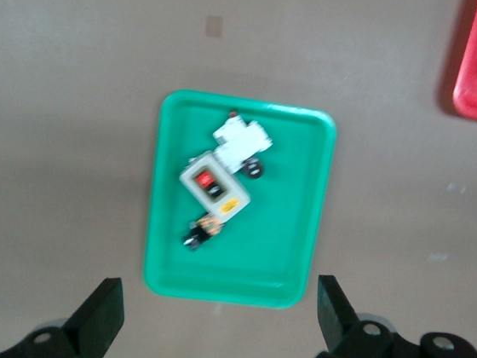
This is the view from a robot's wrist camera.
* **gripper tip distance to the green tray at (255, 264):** 416 mm.
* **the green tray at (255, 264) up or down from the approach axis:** Down.
